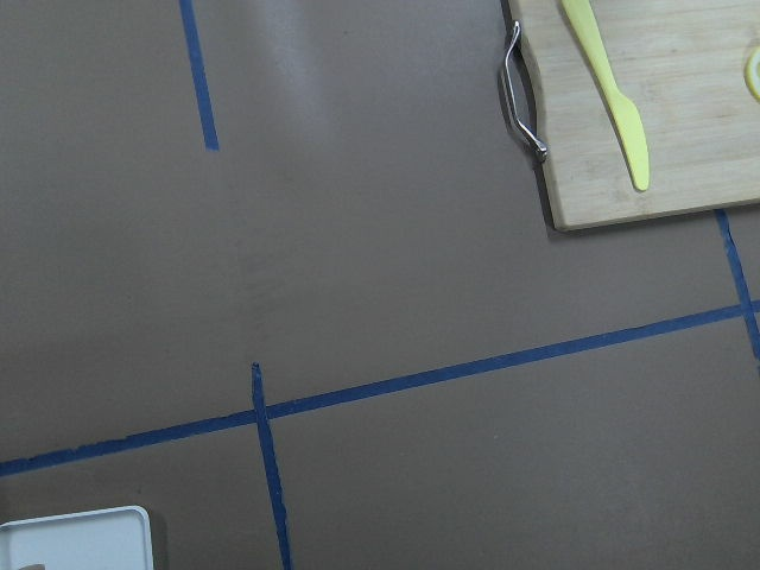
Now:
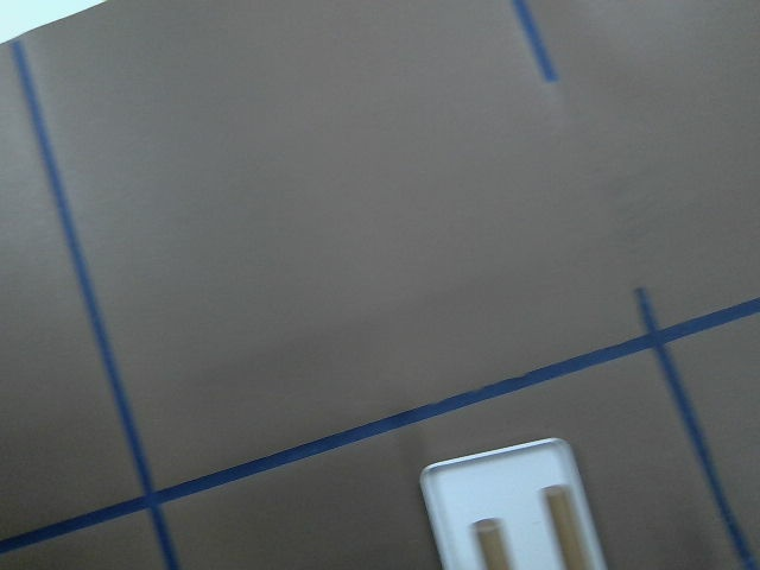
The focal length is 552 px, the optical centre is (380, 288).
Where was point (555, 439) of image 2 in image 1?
[138, 507]
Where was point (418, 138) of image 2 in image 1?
[66, 180]
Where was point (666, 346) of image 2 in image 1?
[270, 422]
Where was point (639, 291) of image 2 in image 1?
[256, 366]
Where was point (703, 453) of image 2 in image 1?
[285, 533]
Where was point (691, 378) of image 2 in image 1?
[287, 458]
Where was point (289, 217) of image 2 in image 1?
out of view
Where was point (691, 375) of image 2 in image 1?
[287, 455]
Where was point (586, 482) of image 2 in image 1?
[164, 554]
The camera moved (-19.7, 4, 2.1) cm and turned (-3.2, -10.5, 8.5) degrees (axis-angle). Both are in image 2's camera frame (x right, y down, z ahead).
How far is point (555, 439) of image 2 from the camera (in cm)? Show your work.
Same point in image 1: (138, 507)
Lens distortion: small
With the camera's turn undone = (138, 507) rotated by (3.2, 10.5, -8.5) degrees = (284, 485)
Disparity in x = 284 - 555 = -271 px
Pixels from centre = 284 - 380 = -96 px
Depth = (focal length * move right - pixels from centre * move ahead) / disparity = (552 * (-19.7) - (-96) * 2.1) / (-271) = (-10874.4 - (-201.6)) / (-271) = -10672.8 / (-271) = 39.4 cm
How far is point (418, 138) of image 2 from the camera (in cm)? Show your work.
Same point in image 1: (66, 180)
Lens distortion: small
With the camera's turn undone = (66, 180) rotated by (3.2, 10.5, -8.5) degrees = (173, 195)
Disparity in x = 173 - 418 = -245 px
Pixels from centre = 173 - 380 = -207 px
Depth = (focal length * move right - pixels from centre * move ahead) / disparity = (552 * (-19.7) - (-207) * 2.1) / (-245) = (-10874.4 - (-434.7)) / (-245) = -10439.7 / (-245) = 42.6 cm
